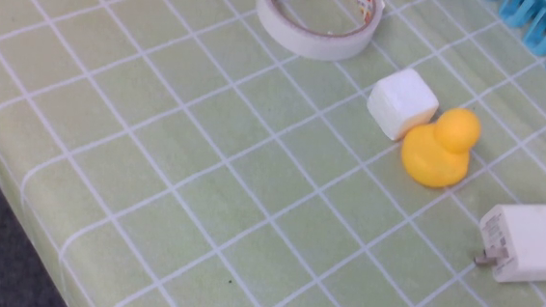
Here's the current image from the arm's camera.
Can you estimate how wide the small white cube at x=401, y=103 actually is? 0.043 m
